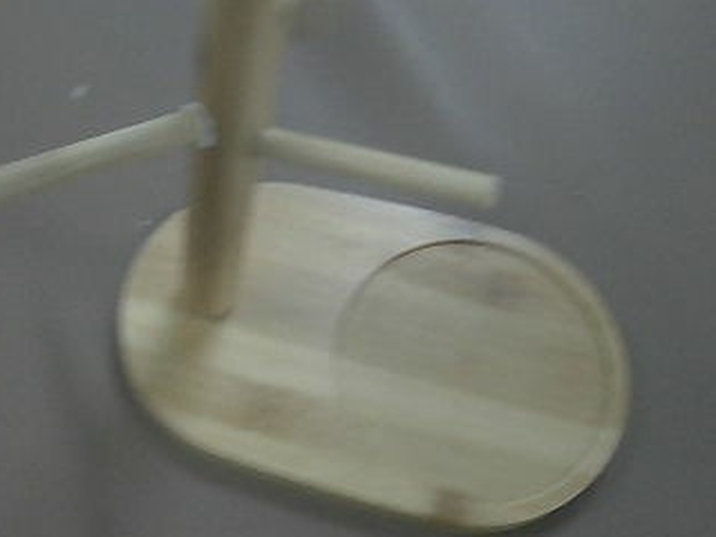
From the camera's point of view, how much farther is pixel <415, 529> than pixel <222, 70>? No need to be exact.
about 114 mm
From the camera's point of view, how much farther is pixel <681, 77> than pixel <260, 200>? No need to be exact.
about 88 mm
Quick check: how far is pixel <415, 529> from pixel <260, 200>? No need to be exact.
about 160 mm
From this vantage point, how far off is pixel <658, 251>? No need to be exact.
about 499 mm
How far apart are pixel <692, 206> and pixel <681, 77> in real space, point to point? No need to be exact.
about 80 mm
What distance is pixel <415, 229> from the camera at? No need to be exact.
about 473 mm
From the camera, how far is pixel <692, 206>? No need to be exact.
about 515 mm
